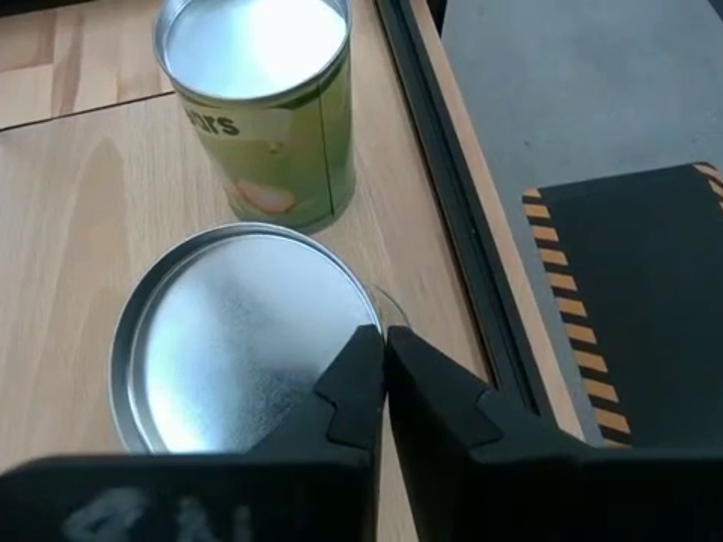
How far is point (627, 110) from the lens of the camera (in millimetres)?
1215

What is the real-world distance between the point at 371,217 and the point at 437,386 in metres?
0.176

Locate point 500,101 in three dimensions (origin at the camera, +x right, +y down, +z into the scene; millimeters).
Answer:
(346, -423, 1226)

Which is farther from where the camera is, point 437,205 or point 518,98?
point 518,98

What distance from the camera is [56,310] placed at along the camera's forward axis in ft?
0.739

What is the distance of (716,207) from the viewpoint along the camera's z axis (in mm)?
1108

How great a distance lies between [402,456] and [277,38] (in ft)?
0.463

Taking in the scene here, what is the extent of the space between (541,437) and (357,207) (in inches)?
7.71

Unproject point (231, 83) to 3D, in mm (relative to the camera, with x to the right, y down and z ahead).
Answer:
(-42, -61, 156)

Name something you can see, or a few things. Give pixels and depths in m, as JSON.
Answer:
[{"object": "green can", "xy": [267, 91], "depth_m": 0.155}]

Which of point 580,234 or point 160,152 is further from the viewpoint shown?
point 580,234

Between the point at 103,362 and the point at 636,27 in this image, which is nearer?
the point at 103,362

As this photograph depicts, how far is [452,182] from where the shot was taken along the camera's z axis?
0.282 meters

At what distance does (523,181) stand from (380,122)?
91.1 cm

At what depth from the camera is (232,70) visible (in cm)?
15.8

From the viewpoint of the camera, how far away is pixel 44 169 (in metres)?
0.257

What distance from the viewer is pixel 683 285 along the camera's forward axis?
3.405 ft

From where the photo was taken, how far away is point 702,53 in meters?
1.294
